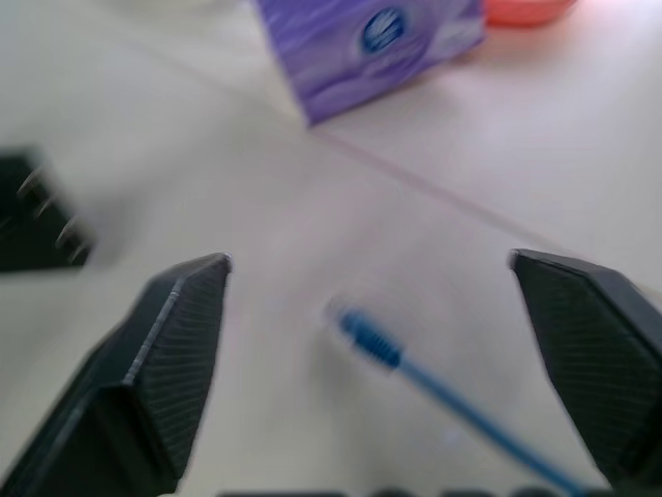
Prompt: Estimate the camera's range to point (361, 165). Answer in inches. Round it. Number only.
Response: 9

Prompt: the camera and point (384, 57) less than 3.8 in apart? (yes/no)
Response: No.

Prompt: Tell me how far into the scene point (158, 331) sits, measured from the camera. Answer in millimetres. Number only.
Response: 64

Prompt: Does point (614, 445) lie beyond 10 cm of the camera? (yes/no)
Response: No.

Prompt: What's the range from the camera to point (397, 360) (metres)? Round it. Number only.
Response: 0.14

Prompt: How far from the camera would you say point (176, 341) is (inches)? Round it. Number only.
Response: 3

